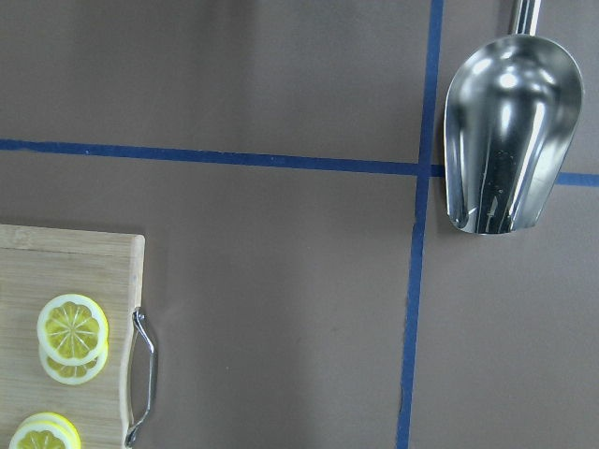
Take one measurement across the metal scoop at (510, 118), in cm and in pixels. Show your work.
Real size ≈ 9.7 cm
Edge pixels: (446, 101), (573, 136)
Apparent size = √((573 - 446)² + (136 - 101)²) = 132 px
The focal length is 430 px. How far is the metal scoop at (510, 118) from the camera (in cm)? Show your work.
Depth = focal length · real size / apparent size = 430 · 9.7 / 132 = 31.6 cm
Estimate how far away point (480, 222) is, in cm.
34.7
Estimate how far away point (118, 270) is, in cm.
36.1
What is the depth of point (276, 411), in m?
0.370
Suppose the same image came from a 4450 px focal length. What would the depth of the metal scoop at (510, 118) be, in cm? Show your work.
Depth = focal length · real size / apparent size = 4450 · 9.7 / 132 = 327.0 cm
